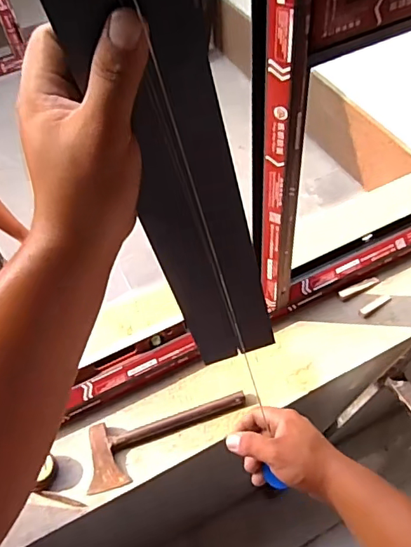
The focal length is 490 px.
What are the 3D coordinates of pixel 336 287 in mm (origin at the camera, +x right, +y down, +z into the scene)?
(334, 36, 1236)

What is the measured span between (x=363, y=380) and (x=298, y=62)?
2.670 feet

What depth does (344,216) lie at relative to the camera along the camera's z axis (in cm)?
161.9

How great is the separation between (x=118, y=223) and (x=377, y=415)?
61.75 inches

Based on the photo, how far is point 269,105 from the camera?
76.6 cm

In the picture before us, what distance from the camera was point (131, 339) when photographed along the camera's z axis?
1261 millimetres

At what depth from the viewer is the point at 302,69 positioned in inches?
28.03

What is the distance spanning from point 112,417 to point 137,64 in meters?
0.956

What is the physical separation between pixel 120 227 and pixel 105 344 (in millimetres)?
963

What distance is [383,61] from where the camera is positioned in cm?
250.5

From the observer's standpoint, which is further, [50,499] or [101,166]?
[50,499]

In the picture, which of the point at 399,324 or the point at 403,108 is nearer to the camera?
the point at 399,324

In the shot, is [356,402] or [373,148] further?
[373,148]

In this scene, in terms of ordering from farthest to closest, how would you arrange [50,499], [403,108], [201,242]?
[403,108] > [50,499] > [201,242]

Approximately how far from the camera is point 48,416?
347 millimetres

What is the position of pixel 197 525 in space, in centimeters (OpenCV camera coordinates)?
(-2.4, 82.2, 158.4)

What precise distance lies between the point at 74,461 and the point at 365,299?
2.606 ft

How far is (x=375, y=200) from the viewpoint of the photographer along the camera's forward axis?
1.569 m

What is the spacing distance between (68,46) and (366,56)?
2.696 m

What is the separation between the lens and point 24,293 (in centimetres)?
29.6

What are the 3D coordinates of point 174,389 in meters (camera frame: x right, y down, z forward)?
(-0.072, 0.272, 1.135)

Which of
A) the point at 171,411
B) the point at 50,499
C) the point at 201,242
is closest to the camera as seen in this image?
the point at 201,242

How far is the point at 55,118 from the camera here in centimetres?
28.5
